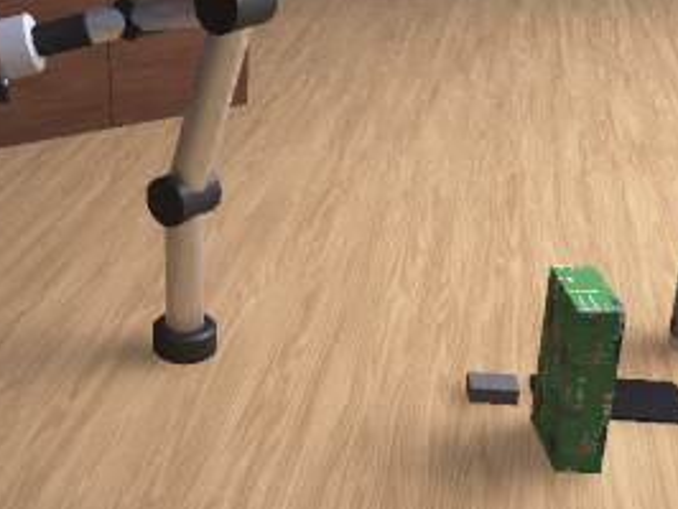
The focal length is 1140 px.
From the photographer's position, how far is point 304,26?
8.900ft

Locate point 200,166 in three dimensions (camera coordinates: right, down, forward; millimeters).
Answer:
(-143, -91, 1174)

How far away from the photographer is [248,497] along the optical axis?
1.06 m

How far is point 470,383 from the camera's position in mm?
1238

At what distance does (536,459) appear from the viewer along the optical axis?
1153 millimetres

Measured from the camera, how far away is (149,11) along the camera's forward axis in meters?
1.31

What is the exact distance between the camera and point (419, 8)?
2.91m

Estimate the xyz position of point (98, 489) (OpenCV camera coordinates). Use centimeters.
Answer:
(-22.4, 22.0, 105.4)

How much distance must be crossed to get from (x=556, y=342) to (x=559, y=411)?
0.06 metres

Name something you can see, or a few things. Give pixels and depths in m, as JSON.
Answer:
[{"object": "block", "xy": [493, 388], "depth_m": 1.232}]

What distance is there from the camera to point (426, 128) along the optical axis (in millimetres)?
2053

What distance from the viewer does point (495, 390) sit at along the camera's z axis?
123.1 centimetres
